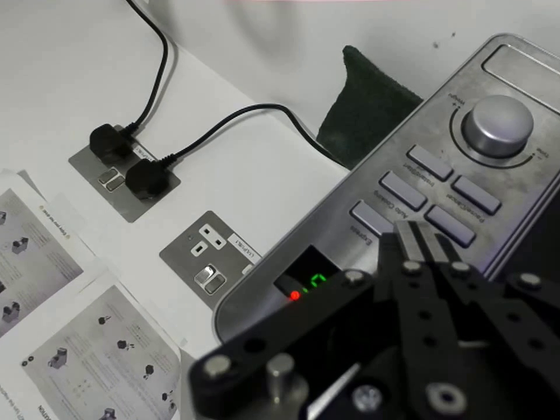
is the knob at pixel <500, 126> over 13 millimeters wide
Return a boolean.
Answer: true
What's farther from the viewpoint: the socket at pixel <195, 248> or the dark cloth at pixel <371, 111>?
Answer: Seen from the camera, of the socket at pixel <195, 248> and the dark cloth at pixel <371, 111> the further one is the socket.
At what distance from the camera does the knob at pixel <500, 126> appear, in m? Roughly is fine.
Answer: The z-distance from the camera to the knob at pixel <500, 126> is 0.20 meters.
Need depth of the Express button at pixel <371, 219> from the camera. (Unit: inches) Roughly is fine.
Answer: The distance from the camera to the Express button at pixel <371, 219> is 7 inches.
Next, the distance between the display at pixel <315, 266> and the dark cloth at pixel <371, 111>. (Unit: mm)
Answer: distance from the display at pixel <315, 266> to the dark cloth at pixel <371, 111> is roughly 253 millimeters
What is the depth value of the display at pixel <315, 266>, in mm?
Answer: From where the picture was taken, the display at pixel <315, 266> is about 175 millimeters away.
